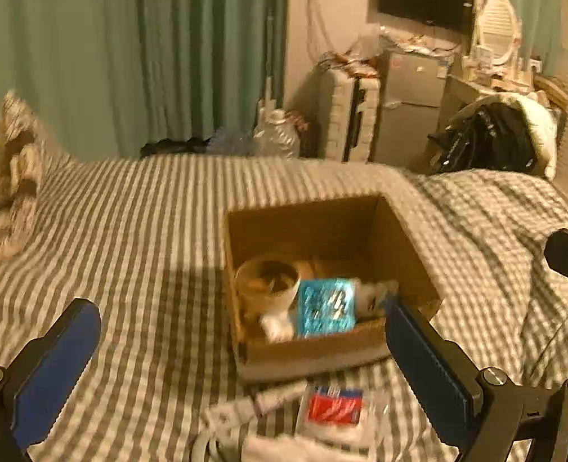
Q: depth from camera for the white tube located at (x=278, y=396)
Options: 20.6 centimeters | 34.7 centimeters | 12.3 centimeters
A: 34.7 centimeters
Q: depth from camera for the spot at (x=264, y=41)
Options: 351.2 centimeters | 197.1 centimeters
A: 197.1 centimeters
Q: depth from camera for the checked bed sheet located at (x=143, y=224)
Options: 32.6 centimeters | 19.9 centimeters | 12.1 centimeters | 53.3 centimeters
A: 53.3 centimeters
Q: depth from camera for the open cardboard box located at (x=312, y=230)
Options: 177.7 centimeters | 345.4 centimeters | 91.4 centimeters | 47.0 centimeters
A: 47.0 centimeters
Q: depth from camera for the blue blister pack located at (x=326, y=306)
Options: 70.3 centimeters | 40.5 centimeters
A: 40.5 centimeters
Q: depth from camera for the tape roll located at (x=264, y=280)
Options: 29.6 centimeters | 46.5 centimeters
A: 46.5 centimeters
